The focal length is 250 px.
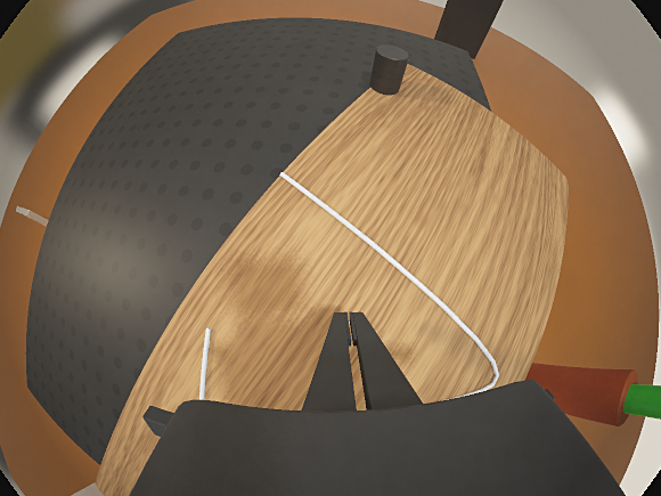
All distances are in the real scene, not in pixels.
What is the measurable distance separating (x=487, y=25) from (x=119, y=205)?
278.6 centimetres

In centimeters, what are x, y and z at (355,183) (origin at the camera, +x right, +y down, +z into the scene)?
(2.0, -5.2, 19.2)

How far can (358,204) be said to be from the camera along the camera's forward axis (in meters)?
0.186

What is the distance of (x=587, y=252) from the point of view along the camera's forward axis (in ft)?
3.610

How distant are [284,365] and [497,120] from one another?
1.149 ft

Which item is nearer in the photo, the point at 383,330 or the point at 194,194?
the point at 383,330

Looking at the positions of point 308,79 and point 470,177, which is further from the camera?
point 308,79

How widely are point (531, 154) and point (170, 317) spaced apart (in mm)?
418

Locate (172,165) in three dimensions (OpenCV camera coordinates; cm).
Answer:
(-15.5, -8.2, 19.8)

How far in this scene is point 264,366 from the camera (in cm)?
15.1

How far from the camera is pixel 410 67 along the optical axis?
0.814ft

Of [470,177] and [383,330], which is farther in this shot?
[470,177]

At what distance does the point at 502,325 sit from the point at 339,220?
16.1cm

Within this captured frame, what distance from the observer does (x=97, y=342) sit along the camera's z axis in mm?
146

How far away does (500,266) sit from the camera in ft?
0.577

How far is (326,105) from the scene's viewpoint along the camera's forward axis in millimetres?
220

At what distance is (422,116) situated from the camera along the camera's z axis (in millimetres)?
219
